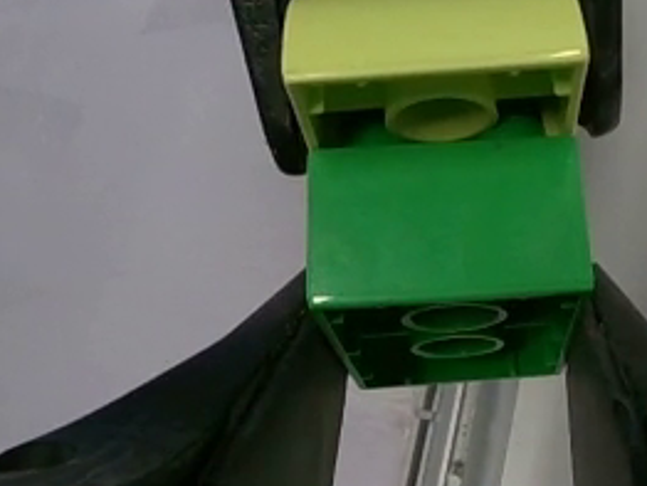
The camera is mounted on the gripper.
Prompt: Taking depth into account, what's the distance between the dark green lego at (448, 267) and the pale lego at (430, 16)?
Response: Around 0.029 m.

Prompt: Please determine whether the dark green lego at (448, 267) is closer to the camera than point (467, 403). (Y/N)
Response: Y.

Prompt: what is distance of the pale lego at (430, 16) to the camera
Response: Around 0.106 m.

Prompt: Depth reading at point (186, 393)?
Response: Around 0.098 m.

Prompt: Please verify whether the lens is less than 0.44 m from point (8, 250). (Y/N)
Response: N.

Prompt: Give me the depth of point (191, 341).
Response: Around 0.508 m.

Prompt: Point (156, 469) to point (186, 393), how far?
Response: Around 0.023 m.

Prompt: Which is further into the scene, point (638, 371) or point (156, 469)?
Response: Point (638, 371).

